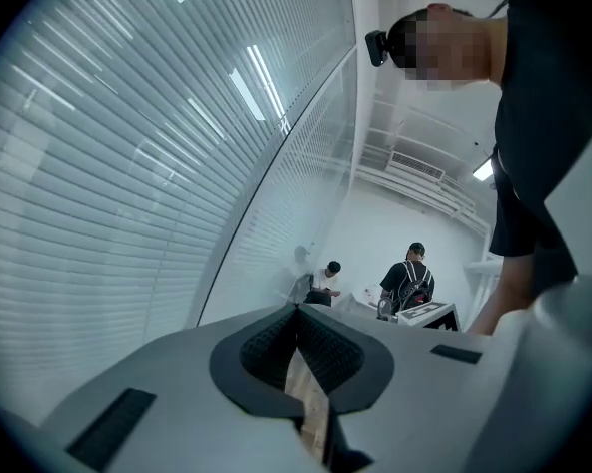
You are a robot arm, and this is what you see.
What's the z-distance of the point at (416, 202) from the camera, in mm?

2080 mm

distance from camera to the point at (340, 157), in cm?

107.5 cm

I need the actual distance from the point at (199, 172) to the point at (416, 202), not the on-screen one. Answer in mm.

2864 mm

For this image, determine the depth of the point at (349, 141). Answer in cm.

113.2 cm

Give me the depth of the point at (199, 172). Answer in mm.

256 mm

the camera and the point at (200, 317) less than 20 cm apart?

Nope

